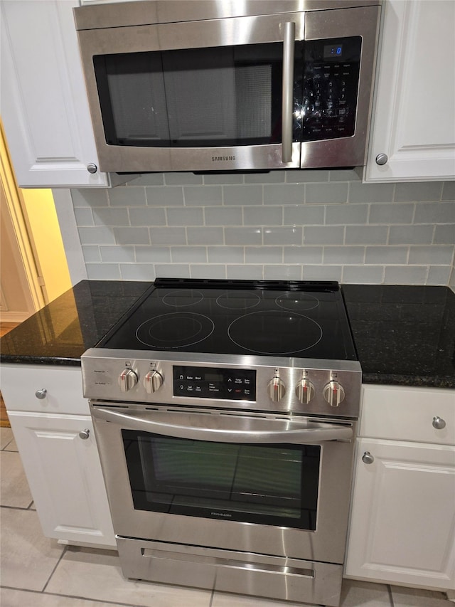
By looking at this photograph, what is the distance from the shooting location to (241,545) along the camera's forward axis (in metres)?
1.39

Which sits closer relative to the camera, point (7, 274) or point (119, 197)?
point (119, 197)

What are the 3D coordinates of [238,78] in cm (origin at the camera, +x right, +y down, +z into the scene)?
(3, -61, 112)

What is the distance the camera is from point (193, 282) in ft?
5.79

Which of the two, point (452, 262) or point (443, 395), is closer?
point (443, 395)

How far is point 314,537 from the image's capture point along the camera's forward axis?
1.32 meters

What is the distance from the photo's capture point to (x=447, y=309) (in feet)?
4.81

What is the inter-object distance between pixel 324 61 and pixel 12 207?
9.65 feet

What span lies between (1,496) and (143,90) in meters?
1.93

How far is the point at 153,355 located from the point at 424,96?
3.45 feet

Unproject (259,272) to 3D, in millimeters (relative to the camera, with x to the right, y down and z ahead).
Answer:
(136, -131, 1727)

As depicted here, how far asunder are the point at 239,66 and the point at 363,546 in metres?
1.53

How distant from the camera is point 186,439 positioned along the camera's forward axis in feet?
4.16

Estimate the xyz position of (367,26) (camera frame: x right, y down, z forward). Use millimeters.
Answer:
(355, -702, 1045)

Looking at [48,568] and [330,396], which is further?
[48,568]

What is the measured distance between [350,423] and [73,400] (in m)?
0.87

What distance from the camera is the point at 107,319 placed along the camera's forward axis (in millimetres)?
1492

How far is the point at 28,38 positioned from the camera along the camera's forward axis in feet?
3.98

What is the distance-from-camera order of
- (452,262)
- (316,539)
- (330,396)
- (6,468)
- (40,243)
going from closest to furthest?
(330,396)
(316,539)
(452,262)
(6,468)
(40,243)

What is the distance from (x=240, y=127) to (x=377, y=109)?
15.5 inches

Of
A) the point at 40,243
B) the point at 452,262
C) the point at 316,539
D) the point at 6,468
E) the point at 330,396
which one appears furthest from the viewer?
the point at 40,243

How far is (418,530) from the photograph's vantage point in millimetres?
1306

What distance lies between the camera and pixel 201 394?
119cm
